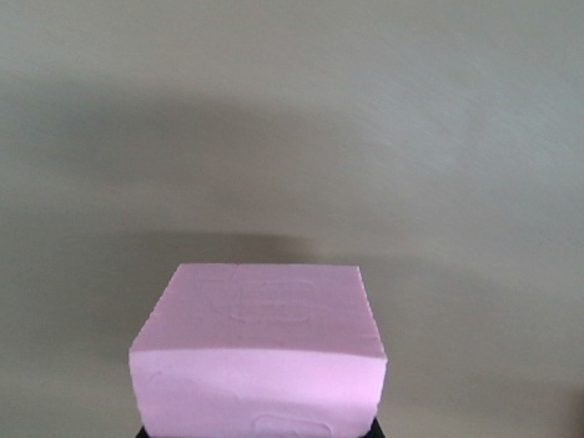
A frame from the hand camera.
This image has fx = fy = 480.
The depth of the surface at column 431, row 18 is 20.7 cm.
The surface at column 38, row 275 lies at a distance from the surface at column 340, row 166 of about 15.3 cm.
distance from the surface at column 127, row 393 to the surface at column 468, row 9 is roughly 24.1 cm
In this photo, of the surface at column 231, row 353 and the surface at column 468, row 9, the more distant one is the surface at column 468, row 9.
In camera coordinates, the surface at column 38, row 275 has a depth of 23.1 cm.
Of the surface at column 340, row 166 and the surface at column 175, row 302, the lower depth value goes to the surface at column 175, row 302.
